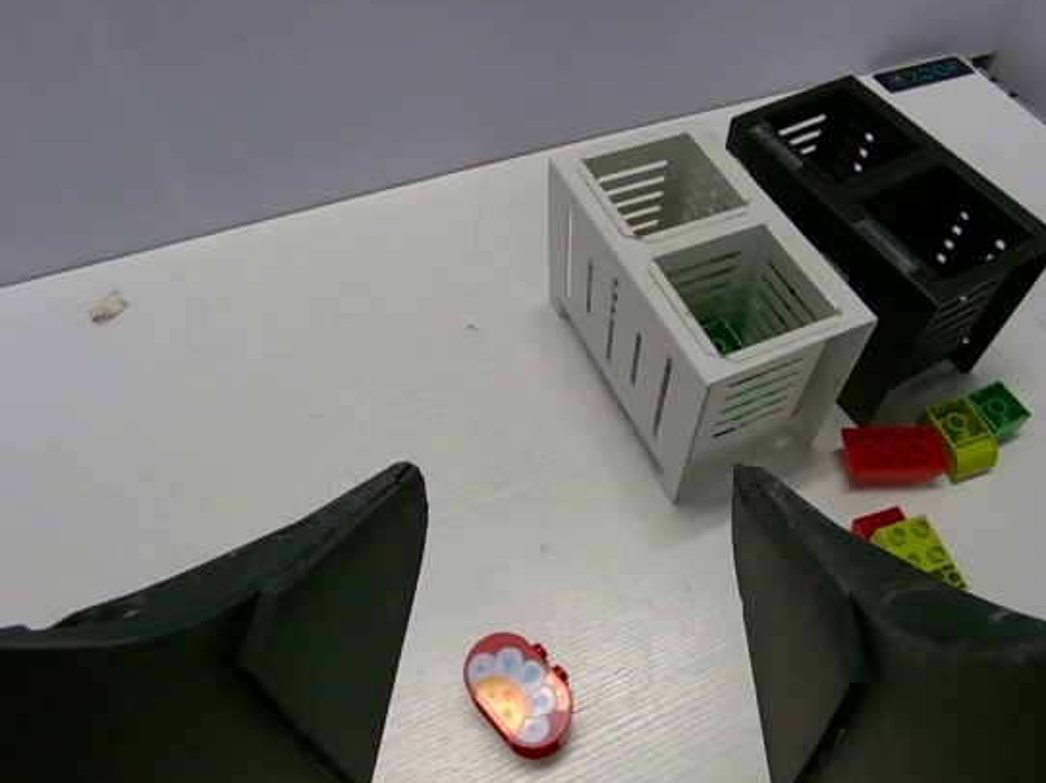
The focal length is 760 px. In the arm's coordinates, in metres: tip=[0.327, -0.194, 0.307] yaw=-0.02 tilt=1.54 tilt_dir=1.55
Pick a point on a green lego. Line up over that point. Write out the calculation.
Green lego: pixel (971, 442)
Going straight down, the gripper lands at: (557, 780)
Gap right in the picture ≈ 0.258 m
Gap up in the picture ≈ 0.198 m
Picture right, in the arm's axes = (cos(yaw), sin(yaw)) = (cos(-0.02), sin(-0.02)) = (1.000, -0.020)
Picture up, in the arm's axes = (-sin(yaw), cos(yaw)) = (0.020, 1.000)
Move = gap right × picture right + gap up × picture up = 0.258 × (1.000, -0.020) + 0.198 × (0.020, 1.000) = (0.262, 0.193) m
Target = tip + move = (0.327, -0.194) + (0.262, 0.193) = (0.589, -0.001) m
Distance to move = √(0.262² + 0.193²) = 0.325 m
Already lined up (within 0.02 m)? 0.325 ≥ 0.02, so no
